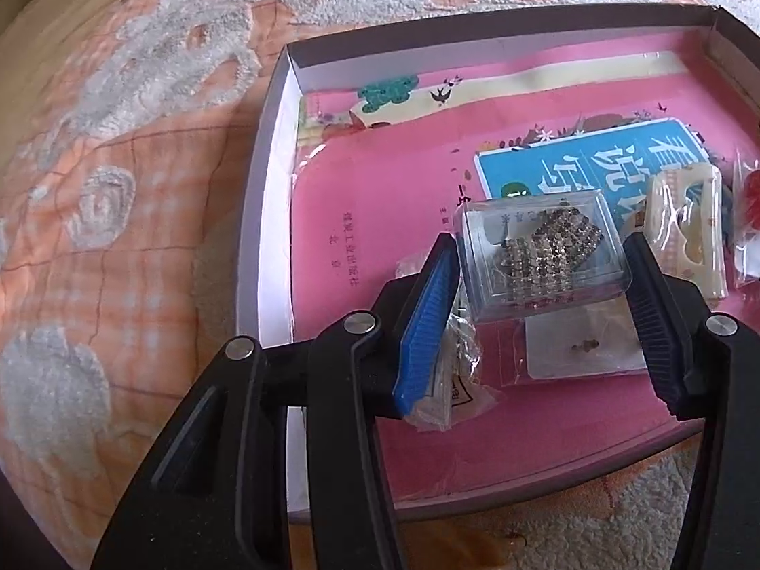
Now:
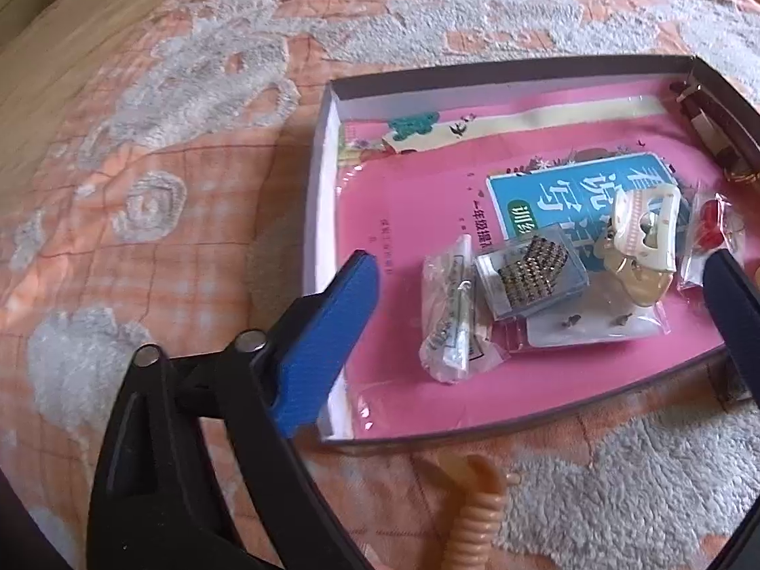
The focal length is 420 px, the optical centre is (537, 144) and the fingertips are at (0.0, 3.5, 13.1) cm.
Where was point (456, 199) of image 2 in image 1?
[437, 183]
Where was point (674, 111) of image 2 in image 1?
[697, 70]
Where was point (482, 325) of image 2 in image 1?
[470, 354]
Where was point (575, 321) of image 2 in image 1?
[591, 347]
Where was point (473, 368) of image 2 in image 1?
[458, 415]
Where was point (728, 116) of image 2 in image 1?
[759, 76]
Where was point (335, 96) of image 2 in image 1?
[293, 63]
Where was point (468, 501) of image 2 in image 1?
out of view
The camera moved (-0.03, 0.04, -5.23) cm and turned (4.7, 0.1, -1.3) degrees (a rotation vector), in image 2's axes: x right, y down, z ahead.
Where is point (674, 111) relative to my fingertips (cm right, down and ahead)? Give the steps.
Same point in image 1: (697, 70)
Lens distortion: too large to triangulate
Estimated depth ≈ 33.9 cm
Right of the camera ≈ 11.5 cm
Down from the camera ≈ -2.8 cm
Offset = (right, down, depth) - fingertips = (11.5, -2.8, 33.9) - (0.0, 3.5, 13.1) = (11.5, -6.3, 20.8) cm
Between the fingers? no
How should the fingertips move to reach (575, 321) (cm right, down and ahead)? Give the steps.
Same point in image 1: (591, 347)
Lens distortion: large, but it mostly cancels out here
With the camera's turn undone = (591, 347) rotated by (-4.7, -0.1, 1.3) degrees = (587, 393)
Shift in y = 393 - 321 = 72 px
Pixels from centre = 393 - 144 = 249 px
Depth = (focal length · move down - pixels from centre · move ahead) / shift = (420 · 0.04 - 249 · (-5.23)) / 72 = (16.8 - (-1302.27)) / 72 = 1319.07 / 72 = 18.3 cm
Right of the camera ≈ 1.8 cm
Down from the camera ≈ 8.3 cm
Offset = (right, down, depth) - fingertips = (1.8, 8.3, 18.3) - (0.0, 3.5, 13.1) = (1.8, 4.8, 5.2) cm
Between the fingers? no
